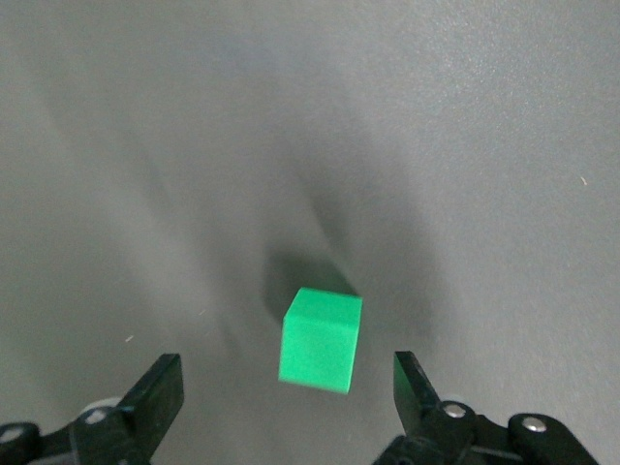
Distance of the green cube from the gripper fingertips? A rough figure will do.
Distance is 3 cm.

